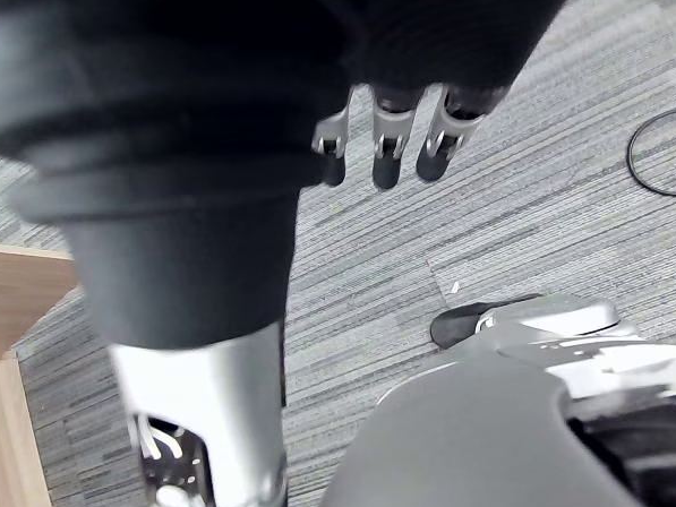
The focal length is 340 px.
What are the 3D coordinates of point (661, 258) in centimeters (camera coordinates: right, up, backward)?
(48.2, -0.8, -50.2)

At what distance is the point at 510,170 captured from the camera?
570 millimetres

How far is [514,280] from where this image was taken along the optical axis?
0.55 m

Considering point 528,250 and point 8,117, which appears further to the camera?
point 528,250

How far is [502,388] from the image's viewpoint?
0.10 m

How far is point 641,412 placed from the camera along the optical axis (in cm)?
10.4

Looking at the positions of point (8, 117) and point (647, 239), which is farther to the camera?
point (647, 239)

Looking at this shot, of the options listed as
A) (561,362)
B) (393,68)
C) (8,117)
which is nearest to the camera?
(8,117)

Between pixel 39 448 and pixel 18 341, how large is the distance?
29.5 cm

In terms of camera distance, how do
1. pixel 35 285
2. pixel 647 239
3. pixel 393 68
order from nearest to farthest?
pixel 393 68, pixel 647 239, pixel 35 285

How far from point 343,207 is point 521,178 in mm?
306

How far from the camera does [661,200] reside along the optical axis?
20.01 inches

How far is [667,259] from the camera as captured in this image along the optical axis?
50.0 cm

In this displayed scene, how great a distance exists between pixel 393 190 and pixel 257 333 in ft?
1.95

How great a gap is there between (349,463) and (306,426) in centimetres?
58.6

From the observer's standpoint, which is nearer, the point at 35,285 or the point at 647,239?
the point at 647,239

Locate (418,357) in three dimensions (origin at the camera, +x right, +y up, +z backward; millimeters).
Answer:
(139, -180, -586)

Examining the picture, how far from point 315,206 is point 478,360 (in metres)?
0.57

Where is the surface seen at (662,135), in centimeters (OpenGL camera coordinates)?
(49.2, 17.9, -51.2)

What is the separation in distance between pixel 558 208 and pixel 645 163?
0.444 feet

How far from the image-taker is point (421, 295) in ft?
1.95

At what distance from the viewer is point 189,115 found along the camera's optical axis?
0.04 meters

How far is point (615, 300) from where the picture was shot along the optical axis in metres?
0.51
